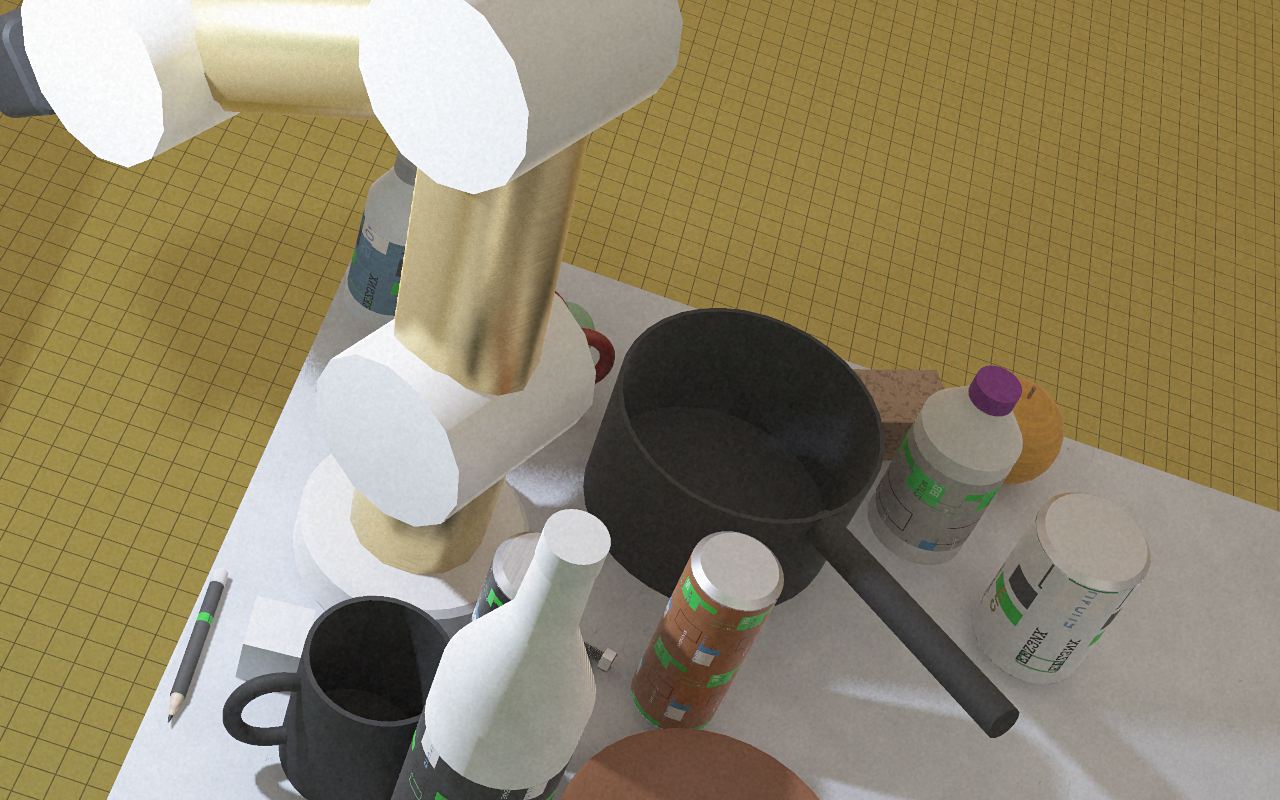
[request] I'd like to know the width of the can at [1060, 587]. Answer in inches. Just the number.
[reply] 2.8
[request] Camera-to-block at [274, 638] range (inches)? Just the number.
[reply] 45.8
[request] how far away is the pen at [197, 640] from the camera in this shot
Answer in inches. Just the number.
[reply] 46.4
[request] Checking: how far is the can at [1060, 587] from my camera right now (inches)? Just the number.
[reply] 49.7
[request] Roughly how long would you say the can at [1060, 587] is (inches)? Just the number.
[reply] 5.0
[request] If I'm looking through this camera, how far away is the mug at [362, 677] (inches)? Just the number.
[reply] 46.6
